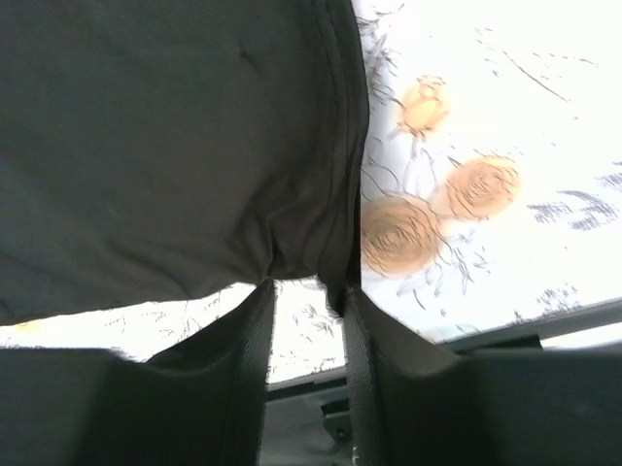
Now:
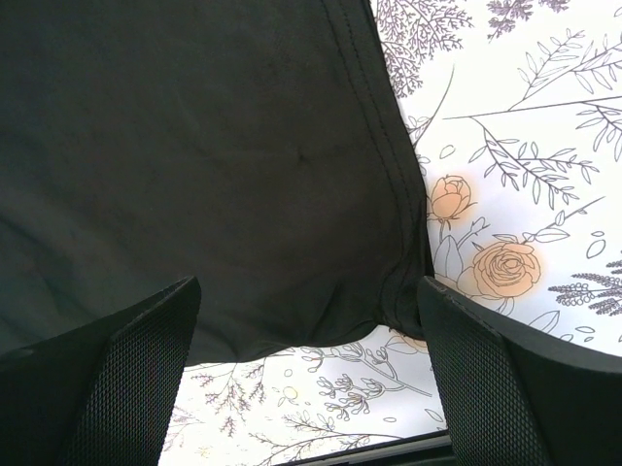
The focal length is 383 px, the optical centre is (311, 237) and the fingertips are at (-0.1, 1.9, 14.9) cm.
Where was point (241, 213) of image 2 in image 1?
[175, 128]
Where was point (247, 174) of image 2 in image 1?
[177, 77]
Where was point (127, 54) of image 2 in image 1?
out of view
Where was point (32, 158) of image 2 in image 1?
out of view
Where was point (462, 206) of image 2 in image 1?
[437, 114]
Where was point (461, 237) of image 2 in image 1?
[435, 151]
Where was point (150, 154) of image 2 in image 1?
[46, 53]
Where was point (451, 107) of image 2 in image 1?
out of view
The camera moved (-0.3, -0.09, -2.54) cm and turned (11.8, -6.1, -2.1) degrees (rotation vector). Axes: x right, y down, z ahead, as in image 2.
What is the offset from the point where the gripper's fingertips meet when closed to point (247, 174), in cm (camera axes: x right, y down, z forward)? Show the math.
Same point in image 1: (177, 77)
Lens distortion: small, but the point shifts too little to triangulate reliably
Depth by eye ~ 19.2 cm
Right of the camera = (x - centre x) * depth / focal length = (247 - 311) * 19.2 / 383 = -3.2 cm
Down from the camera = (y - centre y) * depth / focal length = (174 - 237) * 19.2 / 383 = -3.2 cm
Offset = (right, down, depth) - fingertips = (-3.2, -3.2, 19.2) - (-0.1, 1.9, 14.9) = (-3.1, -5.1, 4.3) cm
Between the fingers? no
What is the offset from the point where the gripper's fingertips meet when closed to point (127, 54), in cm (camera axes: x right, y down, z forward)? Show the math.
Same point in image 1: out of view, so can't triangulate
Depth by eye ~ 19.5 cm
Right of the camera ~ -9.5 cm
Down from the camera ~ -9.4 cm
Offset = (right, down, depth) - fingertips = (-9.5, -9.4, 19.5) - (-0.1, 1.9, 14.9) = (-9.4, -11.3, 4.6) cm
Between the fingers? no
